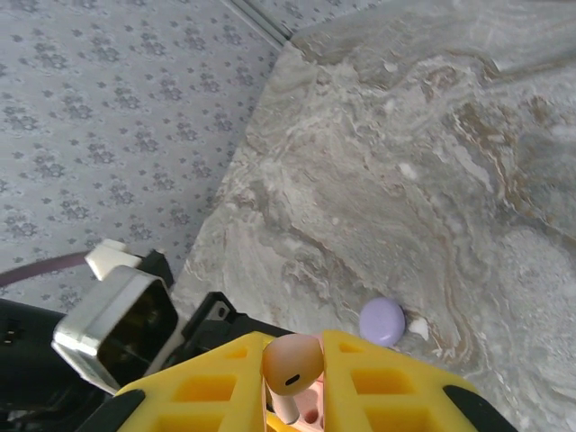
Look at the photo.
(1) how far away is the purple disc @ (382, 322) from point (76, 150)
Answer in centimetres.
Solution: 59.7 centimetres
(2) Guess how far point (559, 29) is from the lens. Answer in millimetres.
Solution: 341 millimetres
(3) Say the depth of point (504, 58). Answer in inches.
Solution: 14.7 inches
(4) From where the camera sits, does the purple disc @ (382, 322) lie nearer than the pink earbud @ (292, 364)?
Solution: No
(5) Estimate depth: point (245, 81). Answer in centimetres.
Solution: 78.5 centimetres
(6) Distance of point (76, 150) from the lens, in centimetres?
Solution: 63.0 centimetres
